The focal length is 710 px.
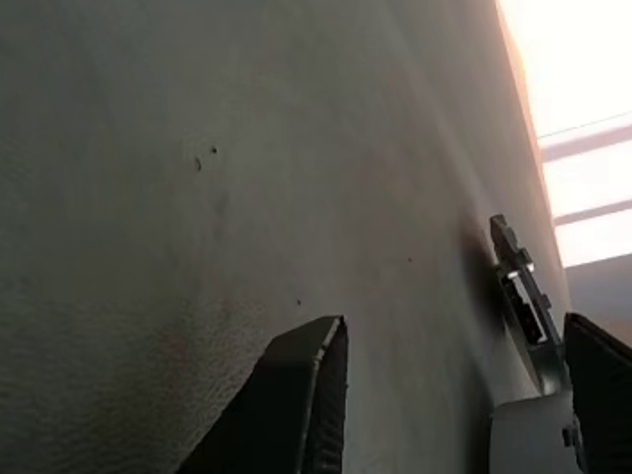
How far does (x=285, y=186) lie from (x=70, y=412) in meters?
0.078

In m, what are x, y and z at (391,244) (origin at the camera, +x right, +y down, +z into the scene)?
(0.023, 0.002, 0.209)

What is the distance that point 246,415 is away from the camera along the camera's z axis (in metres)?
0.082

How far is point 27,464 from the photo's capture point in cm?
7.3

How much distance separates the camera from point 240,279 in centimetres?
12.1

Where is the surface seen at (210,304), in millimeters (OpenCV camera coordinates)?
(-16, 11, 110)

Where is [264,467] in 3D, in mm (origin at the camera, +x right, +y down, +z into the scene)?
(-5, 24, 73)

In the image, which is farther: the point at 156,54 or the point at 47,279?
the point at 156,54

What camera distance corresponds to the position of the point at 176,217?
109 millimetres

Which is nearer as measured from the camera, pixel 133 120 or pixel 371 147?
pixel 133 120

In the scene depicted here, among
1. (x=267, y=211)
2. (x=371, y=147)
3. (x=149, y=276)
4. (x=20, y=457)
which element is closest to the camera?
(x=20, y=457)

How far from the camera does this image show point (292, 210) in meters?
0.149

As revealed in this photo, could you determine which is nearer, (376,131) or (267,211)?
(267,211)

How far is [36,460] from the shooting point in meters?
0.074

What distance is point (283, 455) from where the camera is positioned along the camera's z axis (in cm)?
7.4

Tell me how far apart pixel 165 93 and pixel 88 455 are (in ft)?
0.196

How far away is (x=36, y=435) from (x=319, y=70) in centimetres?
13.6

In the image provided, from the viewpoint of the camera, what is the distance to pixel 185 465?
76mm

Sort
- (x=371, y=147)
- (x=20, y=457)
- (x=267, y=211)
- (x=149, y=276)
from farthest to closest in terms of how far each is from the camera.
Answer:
(x=371, y=147) > (x=267, y=211) > (x=149, y=276) > (x=20, y=457)

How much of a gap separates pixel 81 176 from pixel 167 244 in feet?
0.056

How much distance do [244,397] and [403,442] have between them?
9.8 cm

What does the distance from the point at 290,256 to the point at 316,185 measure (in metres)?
0.028

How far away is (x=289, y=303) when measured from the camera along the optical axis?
136mm
